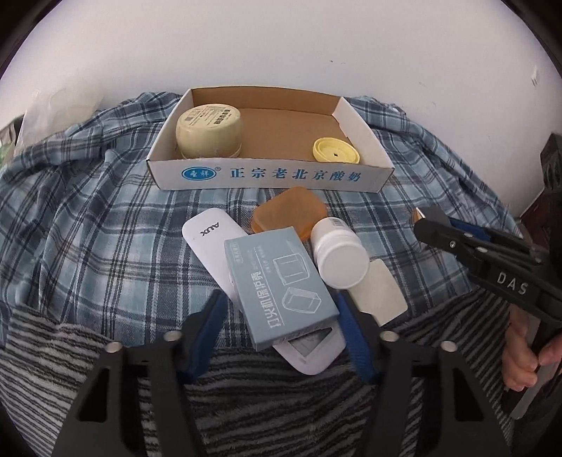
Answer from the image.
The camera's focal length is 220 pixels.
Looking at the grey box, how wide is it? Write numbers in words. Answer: four centimetres
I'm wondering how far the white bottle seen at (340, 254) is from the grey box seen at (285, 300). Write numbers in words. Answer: four centimetres
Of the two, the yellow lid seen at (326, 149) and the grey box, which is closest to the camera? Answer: the grey box
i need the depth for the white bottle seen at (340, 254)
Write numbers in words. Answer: twelve centimetres
